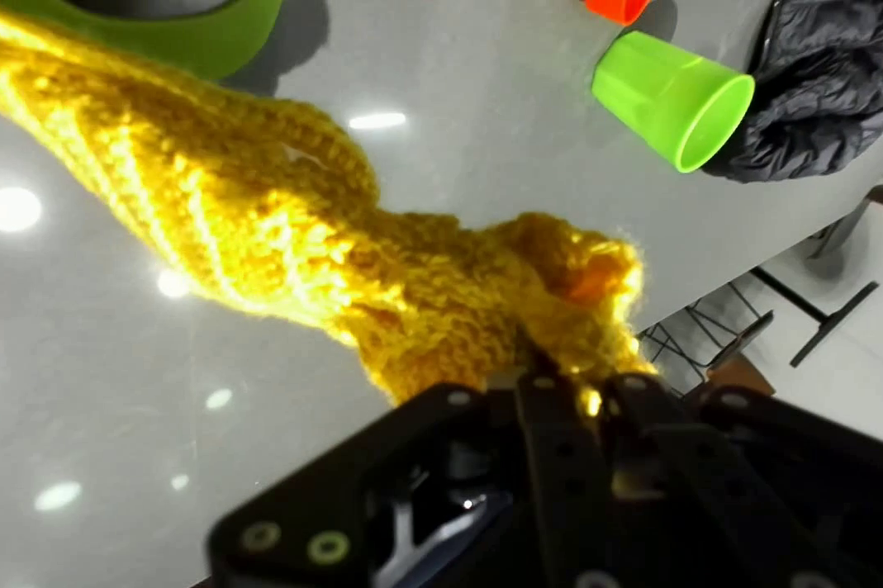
What's the length of the vector from the green cup near (x=670, y=99) to the dark jacket near (x=827, y=92)?
A. 0.390m
B. 0.211m
C. 0.722m
D. 1.335m
Answer:
A.
The green cup — how long is it?
A. 0.360m
B. 0.075m
C. 0.127m
D. 0.214m
Answer:
C.
What's the z-distance of the green cup from the camera?
A. 0.474m
B. 0.809m
Answer:
A.
